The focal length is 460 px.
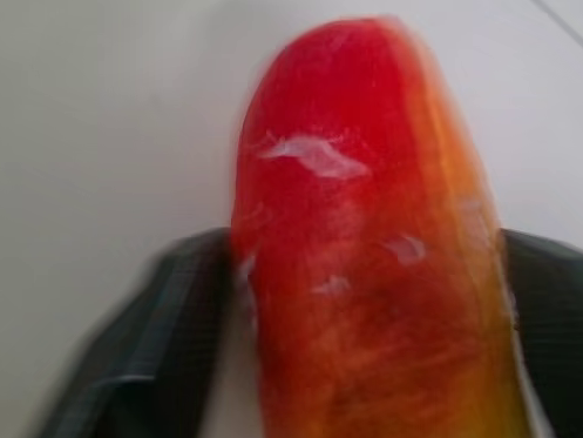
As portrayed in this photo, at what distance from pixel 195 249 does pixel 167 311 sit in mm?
16

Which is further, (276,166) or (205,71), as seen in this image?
(205,71)

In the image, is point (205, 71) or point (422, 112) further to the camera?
point (205, 71)

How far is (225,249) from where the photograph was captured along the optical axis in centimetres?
8.5

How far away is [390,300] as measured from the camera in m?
0.07

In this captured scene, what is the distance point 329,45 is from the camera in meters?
0.08

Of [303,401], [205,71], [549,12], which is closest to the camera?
[303,401]

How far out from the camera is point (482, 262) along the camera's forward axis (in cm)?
7.4

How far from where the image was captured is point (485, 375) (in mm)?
69

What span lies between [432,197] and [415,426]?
35mm

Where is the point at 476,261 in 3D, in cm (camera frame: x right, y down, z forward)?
(3.0, 0.7, 7.3)

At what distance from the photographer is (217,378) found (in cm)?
8.9

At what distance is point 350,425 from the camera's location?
0.07 m

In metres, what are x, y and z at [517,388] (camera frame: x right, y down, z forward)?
(0.037, 0.027, 0.073)

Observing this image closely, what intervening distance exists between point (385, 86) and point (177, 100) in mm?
53

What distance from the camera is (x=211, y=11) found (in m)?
0.12

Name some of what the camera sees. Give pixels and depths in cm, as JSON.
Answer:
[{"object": "red-and-yellow mango", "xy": [370, 290], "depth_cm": 7.0}]
